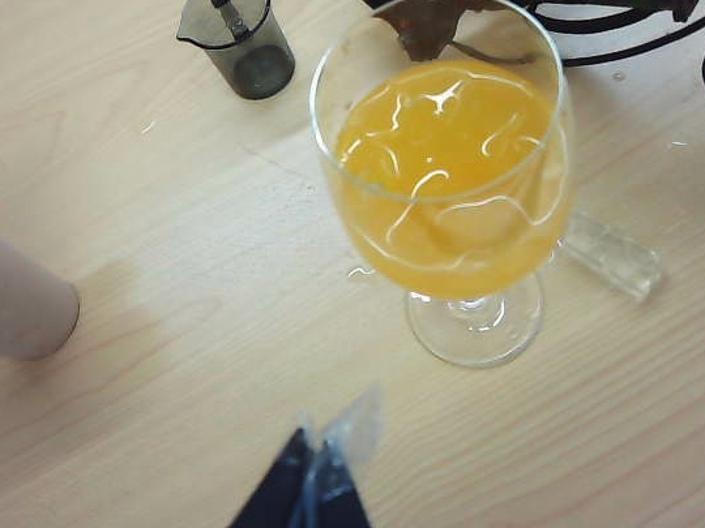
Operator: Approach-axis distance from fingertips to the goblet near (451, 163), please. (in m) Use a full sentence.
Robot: For the fingertips to be even with the goblet near (451, 163), the arm must advance 0.103 m.
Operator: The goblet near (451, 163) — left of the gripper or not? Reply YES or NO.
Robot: NO
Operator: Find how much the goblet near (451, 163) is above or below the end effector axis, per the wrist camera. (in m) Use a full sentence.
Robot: Aligning the fingers with the goblet near (451, 163), as seen in the wrist camera, takes a vertical move of 0.005 m up.
